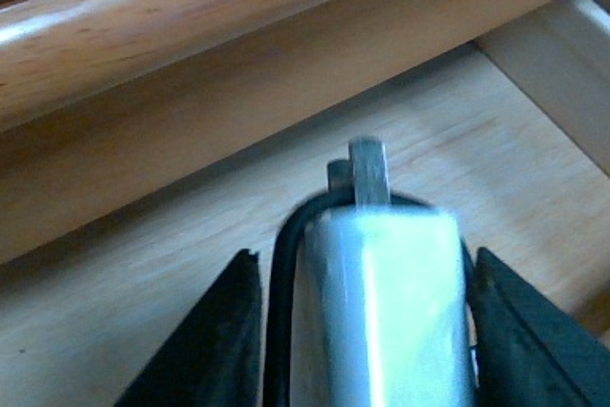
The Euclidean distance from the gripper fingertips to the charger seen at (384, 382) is 0.9 in.
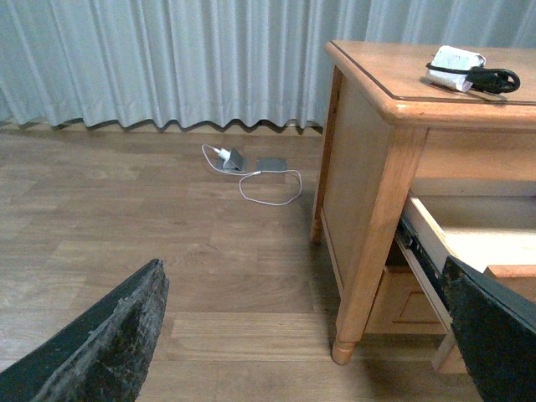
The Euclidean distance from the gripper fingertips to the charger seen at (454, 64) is 14.2 in.
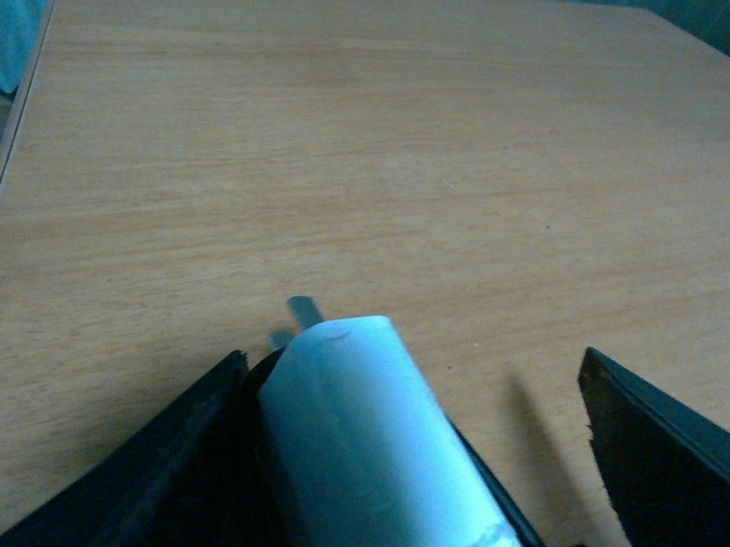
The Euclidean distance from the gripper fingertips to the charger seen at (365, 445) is 1.3 in.
